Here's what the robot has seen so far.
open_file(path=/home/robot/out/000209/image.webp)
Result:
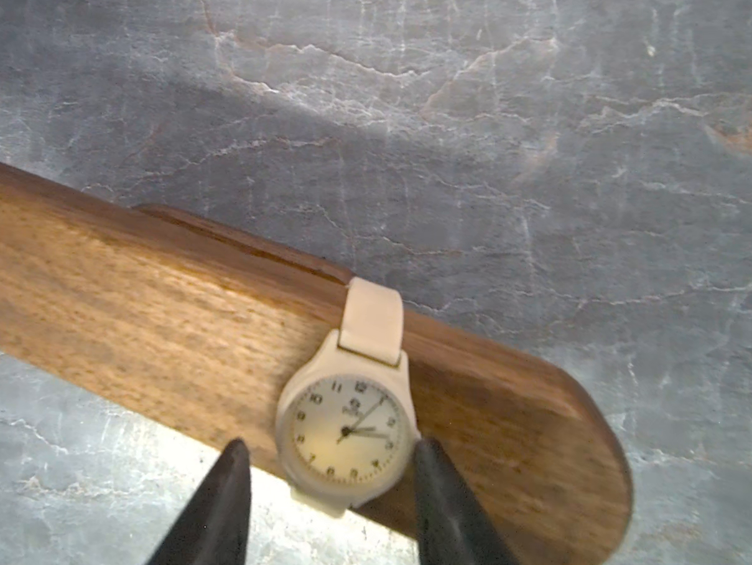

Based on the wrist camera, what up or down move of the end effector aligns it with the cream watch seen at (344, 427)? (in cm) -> up: 1.4 centimeters
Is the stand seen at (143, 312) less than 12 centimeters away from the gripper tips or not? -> yes
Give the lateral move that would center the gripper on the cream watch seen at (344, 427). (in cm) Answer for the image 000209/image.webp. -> right: 0.3 centimeters
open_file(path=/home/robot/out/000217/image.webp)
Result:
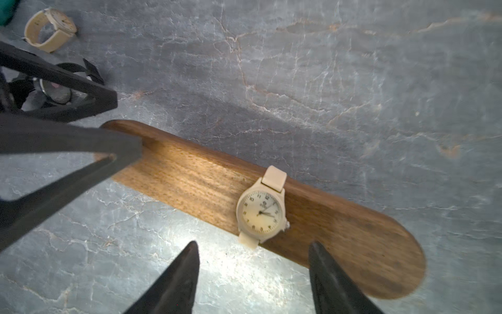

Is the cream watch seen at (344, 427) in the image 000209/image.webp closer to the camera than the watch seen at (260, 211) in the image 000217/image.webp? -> yes
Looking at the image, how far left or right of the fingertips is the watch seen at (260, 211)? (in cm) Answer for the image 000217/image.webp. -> right: 0.5 centimeters
